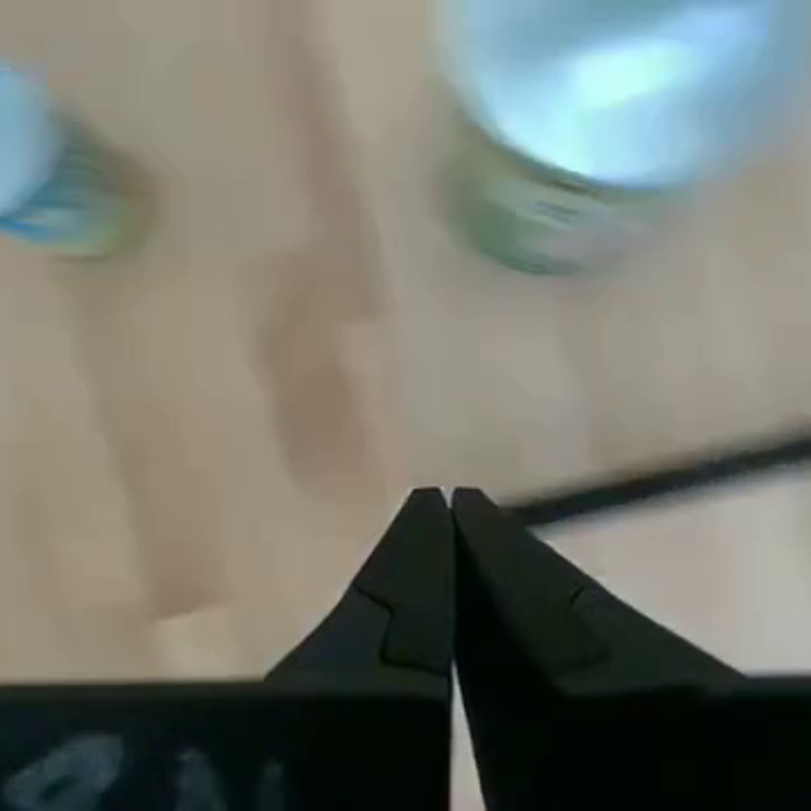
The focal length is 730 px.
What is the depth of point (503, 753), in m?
0.07
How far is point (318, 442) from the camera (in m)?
0.39
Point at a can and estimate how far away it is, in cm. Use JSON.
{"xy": [7, 167], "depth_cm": 30.8}
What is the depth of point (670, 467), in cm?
36.9
